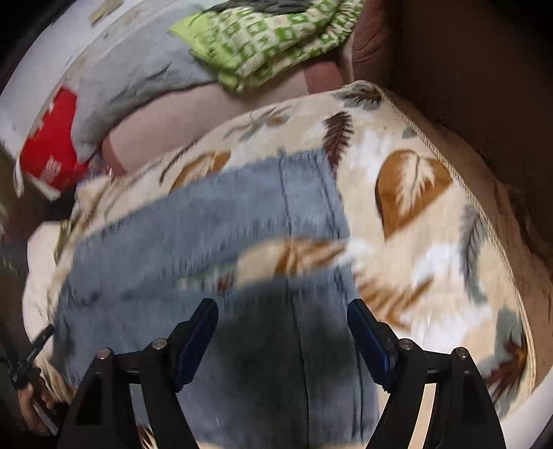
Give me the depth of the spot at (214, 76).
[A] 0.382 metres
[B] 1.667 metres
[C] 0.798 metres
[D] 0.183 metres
A
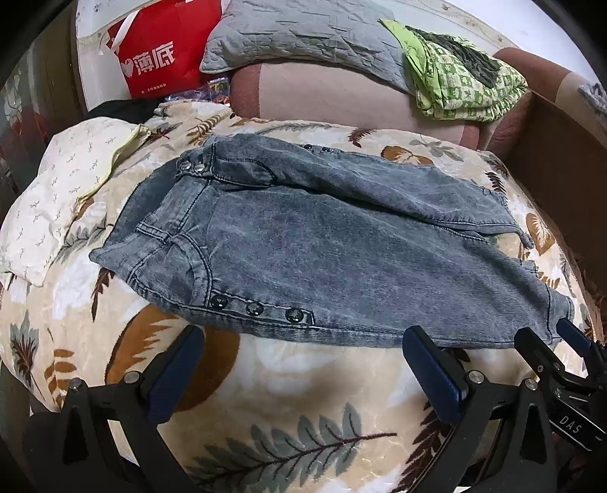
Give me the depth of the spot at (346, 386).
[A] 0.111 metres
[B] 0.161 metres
B
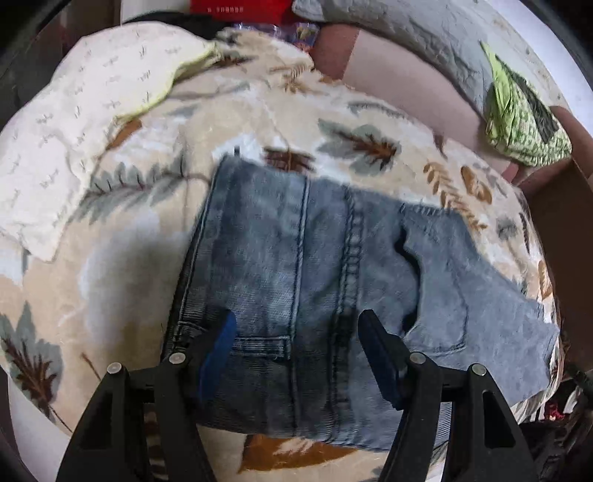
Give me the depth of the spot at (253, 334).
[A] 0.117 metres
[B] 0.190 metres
A
